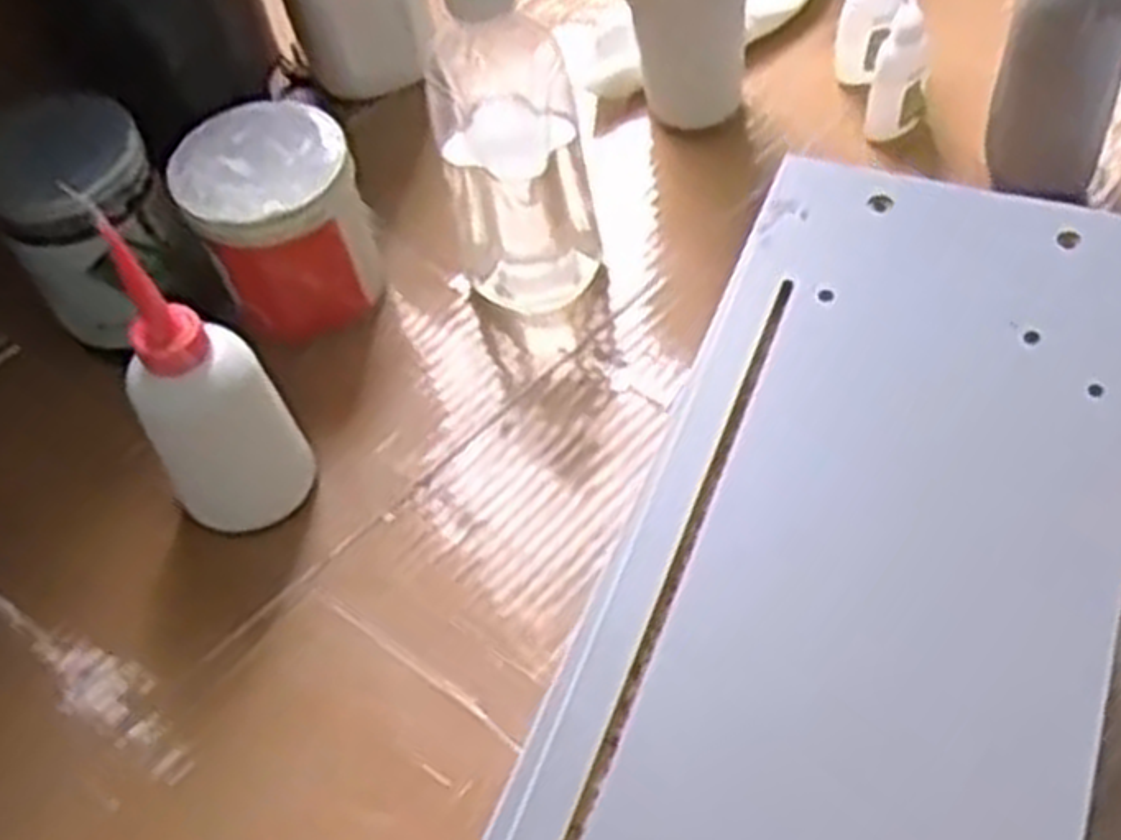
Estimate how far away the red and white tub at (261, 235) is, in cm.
64.2
